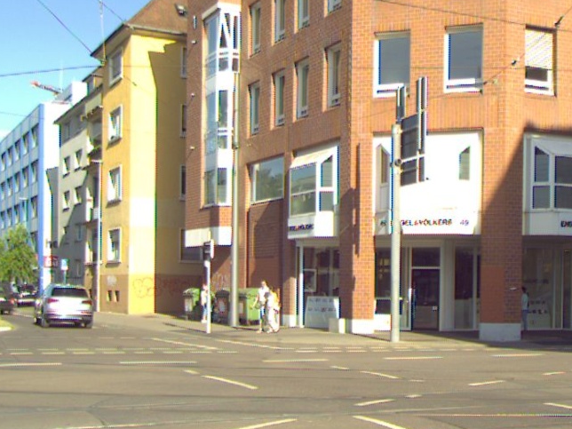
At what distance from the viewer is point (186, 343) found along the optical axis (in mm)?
20979

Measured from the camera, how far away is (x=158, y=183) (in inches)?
1913

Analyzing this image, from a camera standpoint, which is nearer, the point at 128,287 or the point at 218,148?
the point at 218,148

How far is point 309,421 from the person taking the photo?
30.1 feet

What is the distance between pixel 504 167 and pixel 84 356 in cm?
1623

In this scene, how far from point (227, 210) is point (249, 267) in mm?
2989

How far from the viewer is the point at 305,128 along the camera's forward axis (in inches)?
1278

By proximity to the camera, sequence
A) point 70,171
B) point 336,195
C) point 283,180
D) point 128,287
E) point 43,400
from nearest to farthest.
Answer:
point 43,400 < point 336,195 < point 283,180 < point 128,287 < point 70,171

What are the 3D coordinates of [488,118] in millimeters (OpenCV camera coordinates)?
(6486, -2944, 28286)

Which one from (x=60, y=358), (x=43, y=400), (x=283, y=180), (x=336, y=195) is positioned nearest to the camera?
(x=43, y=400)

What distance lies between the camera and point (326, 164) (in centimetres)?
3081

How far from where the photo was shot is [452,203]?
28.0 m

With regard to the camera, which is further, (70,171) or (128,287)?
(70,171)

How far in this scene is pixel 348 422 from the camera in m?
9.10

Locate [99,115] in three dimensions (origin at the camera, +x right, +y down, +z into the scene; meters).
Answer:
(-11.11, -5.66, 53.14)

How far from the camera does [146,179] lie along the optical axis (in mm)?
48299

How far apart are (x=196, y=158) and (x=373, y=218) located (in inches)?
497

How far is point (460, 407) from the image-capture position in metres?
10.2

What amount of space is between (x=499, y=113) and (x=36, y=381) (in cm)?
1949

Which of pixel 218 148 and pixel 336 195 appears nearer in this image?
pixel 336 195

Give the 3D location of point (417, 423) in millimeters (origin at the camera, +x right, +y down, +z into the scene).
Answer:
(1388, 2118, 9089)

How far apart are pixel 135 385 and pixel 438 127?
18862 mm

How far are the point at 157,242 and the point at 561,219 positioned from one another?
25794 millimetres
